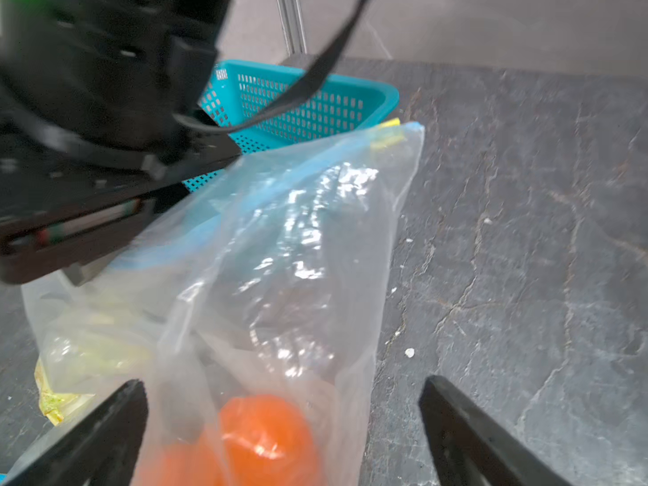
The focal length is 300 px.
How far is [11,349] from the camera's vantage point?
1.023 feet

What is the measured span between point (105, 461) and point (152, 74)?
0.341ft

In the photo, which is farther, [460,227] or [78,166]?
[460,227]

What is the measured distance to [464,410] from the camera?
0.09 metres

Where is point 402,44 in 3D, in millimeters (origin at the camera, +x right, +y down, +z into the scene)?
(160, -394, 644)

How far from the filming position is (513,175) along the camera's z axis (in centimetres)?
36.6

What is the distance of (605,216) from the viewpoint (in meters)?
0.32

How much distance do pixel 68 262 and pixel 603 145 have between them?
0.49 m

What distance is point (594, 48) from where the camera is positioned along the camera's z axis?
0.50 metres

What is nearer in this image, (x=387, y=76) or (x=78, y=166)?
(x=78, y=166)

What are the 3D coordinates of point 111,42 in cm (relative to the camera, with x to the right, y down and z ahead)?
(-5.6, -5.0, 7.0)

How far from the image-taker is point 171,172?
113 millimetres

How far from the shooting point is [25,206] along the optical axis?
0.07 metres

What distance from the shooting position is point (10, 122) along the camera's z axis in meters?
0.08

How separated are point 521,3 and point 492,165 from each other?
0.32 m

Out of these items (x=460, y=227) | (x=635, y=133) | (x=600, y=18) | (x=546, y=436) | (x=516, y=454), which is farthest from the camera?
(x=600, y=18)

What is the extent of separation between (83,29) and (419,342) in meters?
0.28
